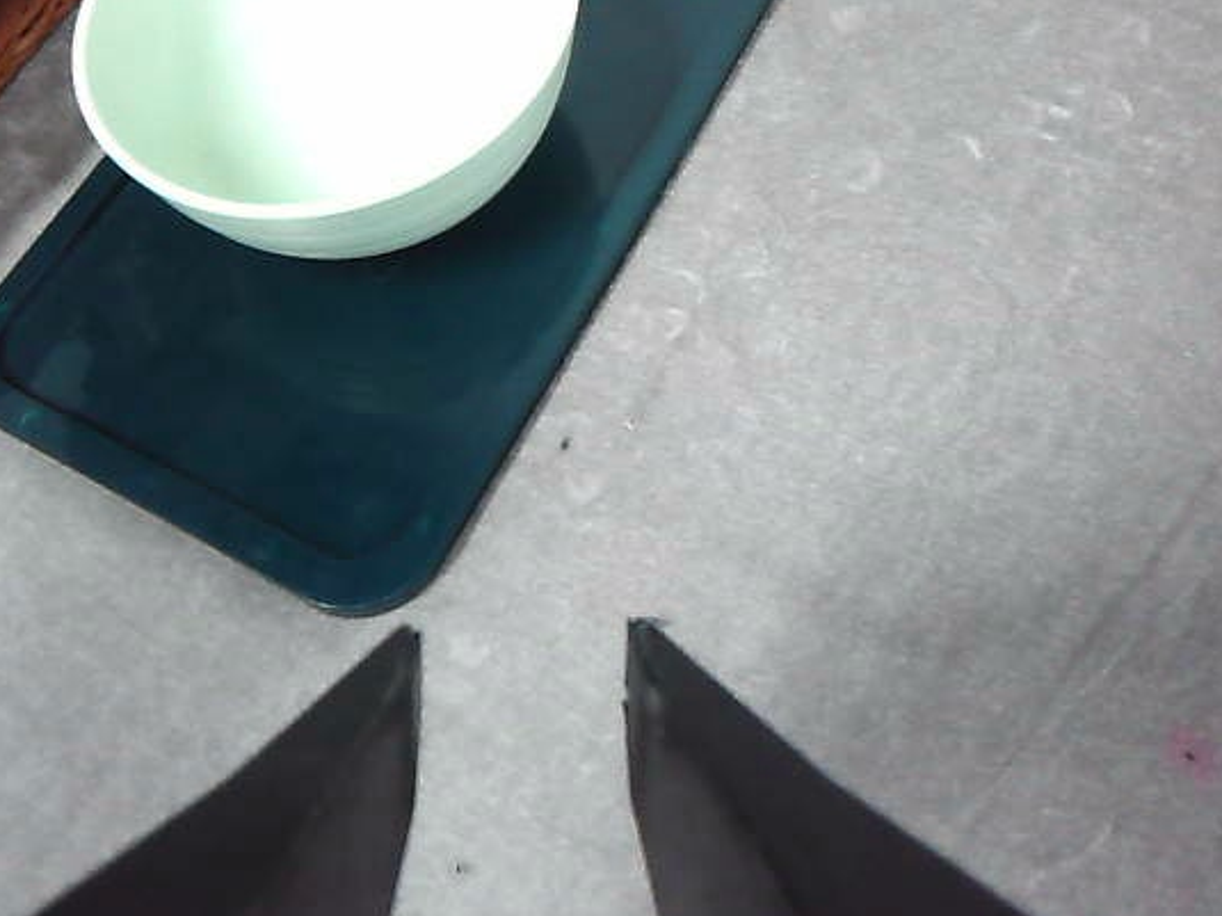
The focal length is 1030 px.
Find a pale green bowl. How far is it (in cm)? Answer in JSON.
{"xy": [323, 51], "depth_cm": 31.8}
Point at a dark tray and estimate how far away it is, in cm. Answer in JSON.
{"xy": [298, 416], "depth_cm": 28.6}
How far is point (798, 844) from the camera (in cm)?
7.7
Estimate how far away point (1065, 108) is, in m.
0.297
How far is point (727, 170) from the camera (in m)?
0.304
